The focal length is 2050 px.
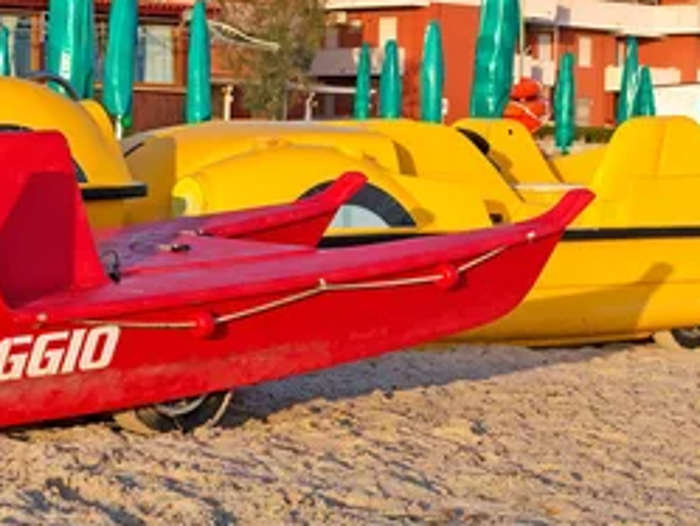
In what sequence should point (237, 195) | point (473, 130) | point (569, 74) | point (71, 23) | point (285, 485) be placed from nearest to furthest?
point (285, 485) → point (237, 195) → point (473, 130) → point (71, 23) → point (569, 74)

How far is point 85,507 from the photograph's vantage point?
5.92 m

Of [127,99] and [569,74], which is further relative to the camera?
[569,74]

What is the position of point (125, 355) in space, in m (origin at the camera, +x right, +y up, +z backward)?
(-0.76, -0.32, -6.95)

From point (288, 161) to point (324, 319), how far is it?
2530 mm

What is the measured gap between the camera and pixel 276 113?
45.9 metres

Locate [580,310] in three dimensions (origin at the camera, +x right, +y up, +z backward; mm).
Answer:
(1158, -239, -10432)

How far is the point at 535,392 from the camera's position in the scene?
889cm

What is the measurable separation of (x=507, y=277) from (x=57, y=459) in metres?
2.12

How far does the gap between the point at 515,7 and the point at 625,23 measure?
118ft

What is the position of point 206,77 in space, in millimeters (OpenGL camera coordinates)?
(-1692, 2192, -24149)

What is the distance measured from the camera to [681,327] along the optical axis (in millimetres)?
10907

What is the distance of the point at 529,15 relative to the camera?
2056 inches

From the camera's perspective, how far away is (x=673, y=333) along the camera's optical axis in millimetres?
10977

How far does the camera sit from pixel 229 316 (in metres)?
7.11

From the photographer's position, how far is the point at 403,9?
5026cm

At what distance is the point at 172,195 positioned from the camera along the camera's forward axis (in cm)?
1002

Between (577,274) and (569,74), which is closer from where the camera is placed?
(577,274)

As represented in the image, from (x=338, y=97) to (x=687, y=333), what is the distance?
40389mm

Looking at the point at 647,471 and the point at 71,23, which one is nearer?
the point at 647,471

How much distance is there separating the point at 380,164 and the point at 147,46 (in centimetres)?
2905

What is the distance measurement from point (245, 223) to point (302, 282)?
58.7 inches

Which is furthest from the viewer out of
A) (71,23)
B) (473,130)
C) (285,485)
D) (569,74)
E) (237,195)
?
(569,74)
